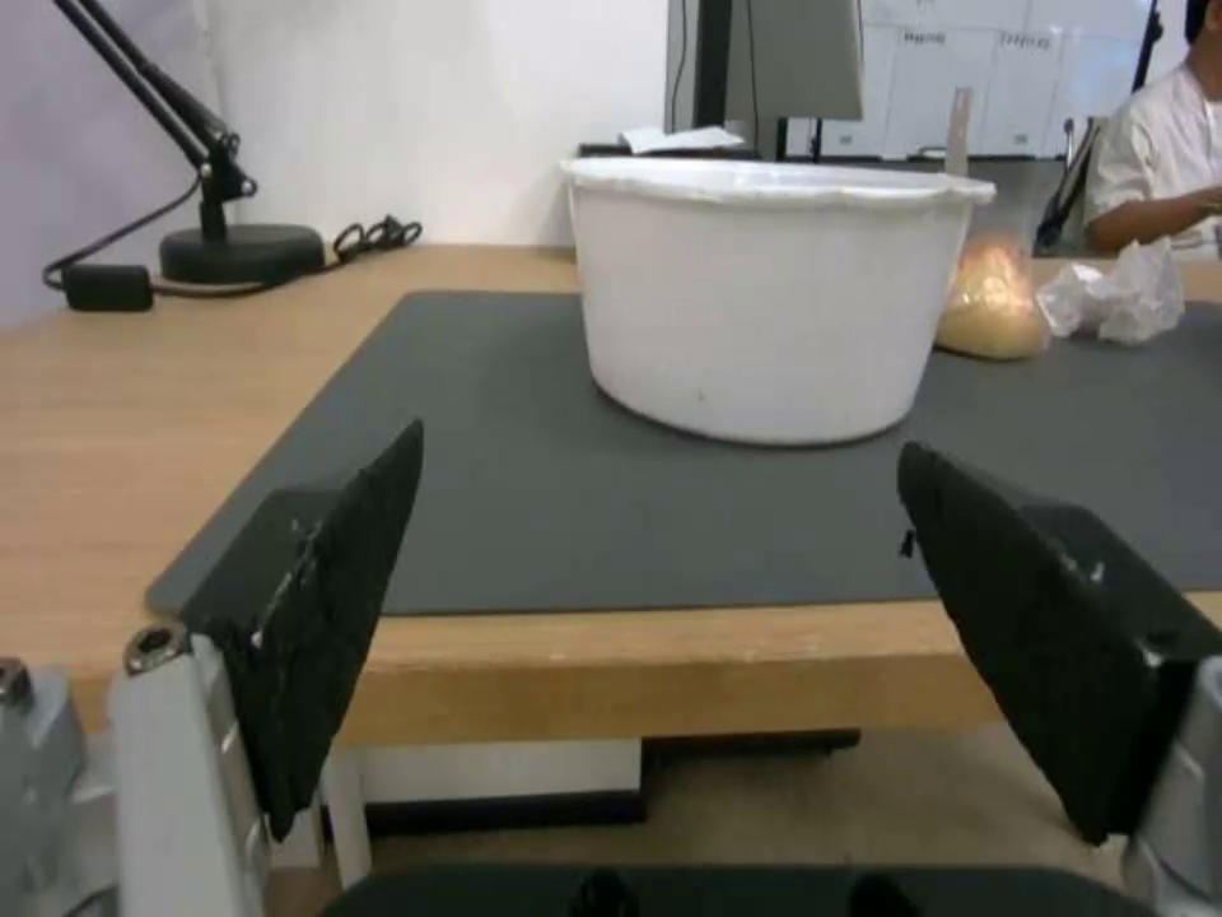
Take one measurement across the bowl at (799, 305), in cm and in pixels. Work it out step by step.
Real size ≈ 18.1 cm
Edge pixels: (581, 293), (939, 313)
Size in pixels = √((939 - 581)² + (313 - 293)²) = 359 px
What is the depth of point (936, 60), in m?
2.671
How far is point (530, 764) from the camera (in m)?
1.075
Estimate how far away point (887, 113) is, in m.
2.699
